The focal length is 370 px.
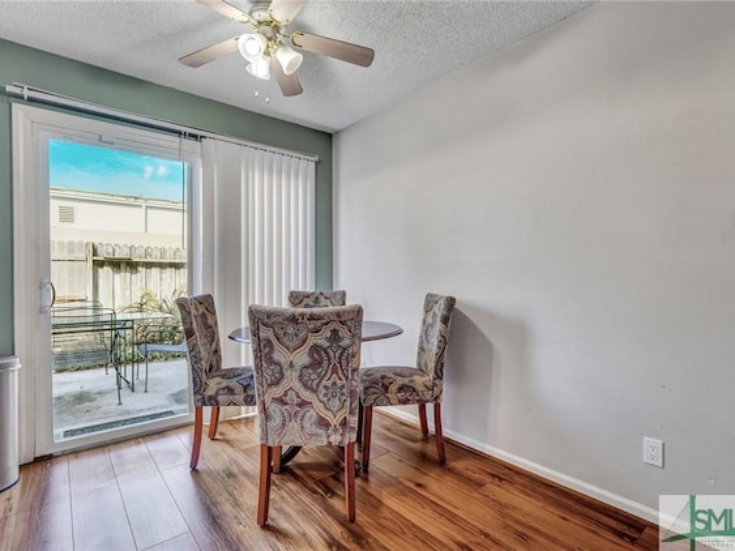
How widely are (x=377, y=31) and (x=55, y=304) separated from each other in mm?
2565

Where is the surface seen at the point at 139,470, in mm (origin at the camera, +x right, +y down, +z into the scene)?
(-1310, 1120, 2165)

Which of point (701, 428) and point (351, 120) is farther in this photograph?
point (351, 120)

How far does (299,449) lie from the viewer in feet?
7.61

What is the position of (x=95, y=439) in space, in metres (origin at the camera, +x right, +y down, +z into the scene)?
(-1.77, 1.07, 2.47)

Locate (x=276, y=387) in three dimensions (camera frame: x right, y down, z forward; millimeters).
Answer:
(-405, 496, 1666)

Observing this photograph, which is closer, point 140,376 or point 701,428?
point 701,428

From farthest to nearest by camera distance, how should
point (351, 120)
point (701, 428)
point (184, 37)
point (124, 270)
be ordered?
point (351, 120), point (124, 270), point (184, 37), point (701, 428)

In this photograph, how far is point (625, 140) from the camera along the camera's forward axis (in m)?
1.75

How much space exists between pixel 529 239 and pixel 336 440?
1.51 meters

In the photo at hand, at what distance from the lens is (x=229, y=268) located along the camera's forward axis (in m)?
2.99

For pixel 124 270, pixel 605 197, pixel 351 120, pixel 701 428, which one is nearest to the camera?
pixel 701 428

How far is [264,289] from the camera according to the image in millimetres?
3186

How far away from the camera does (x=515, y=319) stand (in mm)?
2198

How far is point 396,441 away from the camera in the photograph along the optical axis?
2538 millimetres

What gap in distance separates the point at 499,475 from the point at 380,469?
67 centimetres

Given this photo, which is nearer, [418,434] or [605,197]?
[605,197]

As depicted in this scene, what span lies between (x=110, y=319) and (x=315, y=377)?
5.92 feet

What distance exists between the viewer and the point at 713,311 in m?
1.51

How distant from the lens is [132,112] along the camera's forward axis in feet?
8.48

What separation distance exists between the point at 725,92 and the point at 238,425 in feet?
11.1

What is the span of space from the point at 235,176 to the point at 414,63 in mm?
1596

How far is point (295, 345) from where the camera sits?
1.63 metres
